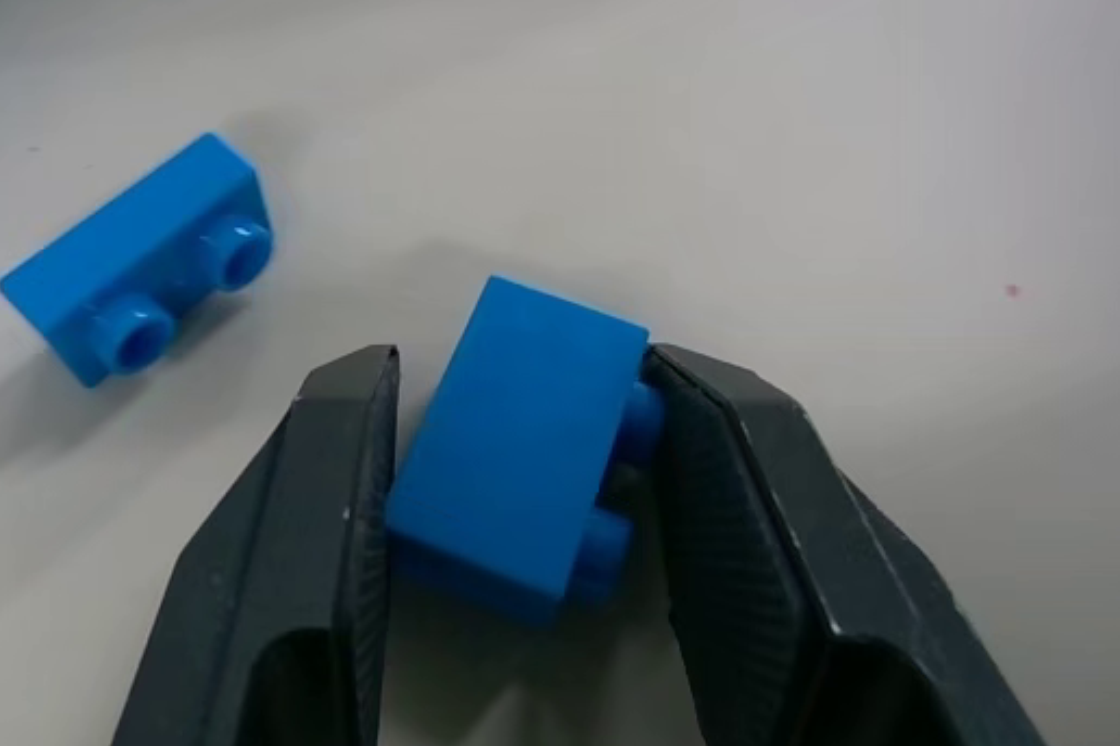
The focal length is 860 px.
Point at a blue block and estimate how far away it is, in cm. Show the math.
Position in the image: (524, 443)
Endpoints: (479, 604), (583, 307)
Apparent size = sqrt((583 - 479)^2 + (604 - 307)^2) = 315 px
Physical size ≈ 3.5 cm
Distance from the camera = focal length * physical size / apparent size = 860 * 3.5 / 315 = 9.6 cm
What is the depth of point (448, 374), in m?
0.094
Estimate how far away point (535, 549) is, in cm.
8.2
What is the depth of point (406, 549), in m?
0.087
